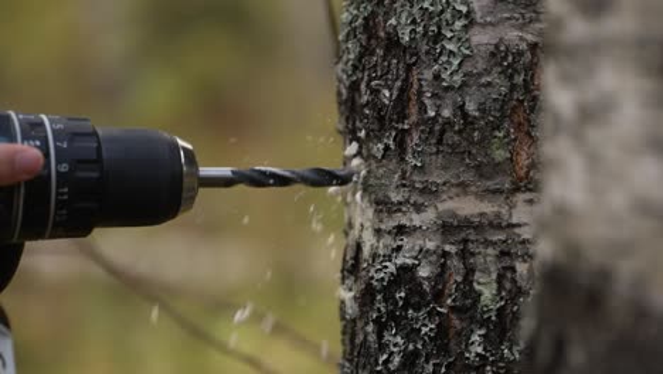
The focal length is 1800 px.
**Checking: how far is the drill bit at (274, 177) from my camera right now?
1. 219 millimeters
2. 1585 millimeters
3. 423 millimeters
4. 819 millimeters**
4

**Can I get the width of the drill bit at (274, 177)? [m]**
0.008 meters

